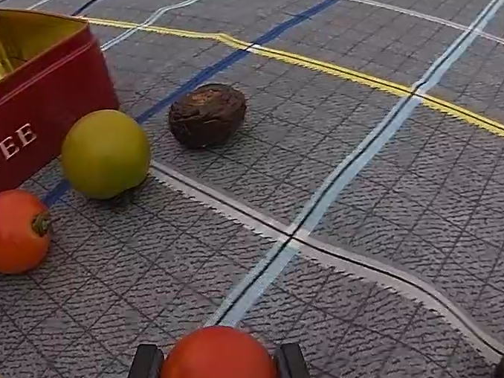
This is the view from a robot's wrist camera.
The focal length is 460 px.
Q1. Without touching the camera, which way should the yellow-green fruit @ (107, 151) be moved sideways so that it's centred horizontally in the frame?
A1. right

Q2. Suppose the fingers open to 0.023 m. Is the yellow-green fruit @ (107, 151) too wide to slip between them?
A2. yes

